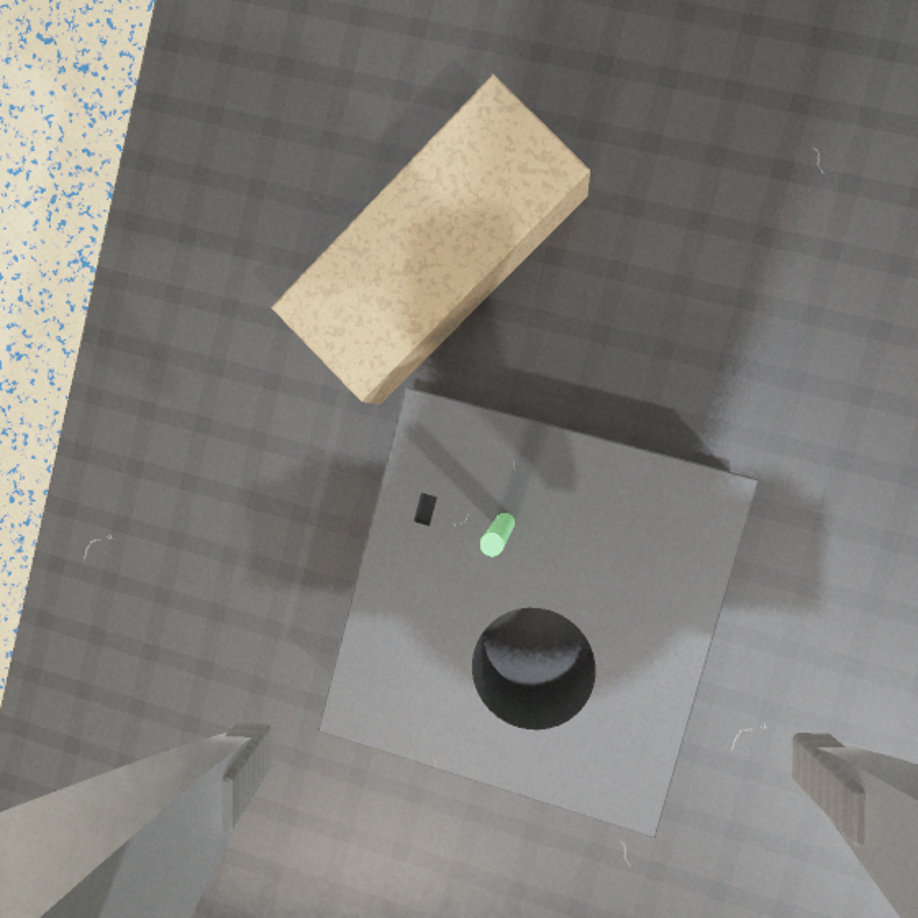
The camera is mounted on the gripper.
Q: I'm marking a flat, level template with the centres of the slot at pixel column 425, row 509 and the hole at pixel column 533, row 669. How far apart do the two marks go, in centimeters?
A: 5.3 cm.
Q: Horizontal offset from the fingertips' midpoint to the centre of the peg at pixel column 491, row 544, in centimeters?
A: 3.2 cm.
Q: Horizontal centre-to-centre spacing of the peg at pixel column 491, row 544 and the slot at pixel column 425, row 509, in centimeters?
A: 2.2 cm.
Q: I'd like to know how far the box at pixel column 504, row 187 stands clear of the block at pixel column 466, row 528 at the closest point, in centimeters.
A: 0.8 cm.
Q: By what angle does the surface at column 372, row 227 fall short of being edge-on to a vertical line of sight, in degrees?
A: 90 degrees.
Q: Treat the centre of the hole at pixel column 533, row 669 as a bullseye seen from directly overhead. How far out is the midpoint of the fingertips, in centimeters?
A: 1.0 cm.
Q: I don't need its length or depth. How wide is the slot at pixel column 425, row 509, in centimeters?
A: 0.5 cm.
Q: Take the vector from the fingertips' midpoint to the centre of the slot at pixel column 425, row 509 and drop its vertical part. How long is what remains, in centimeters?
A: 4.7 cm.
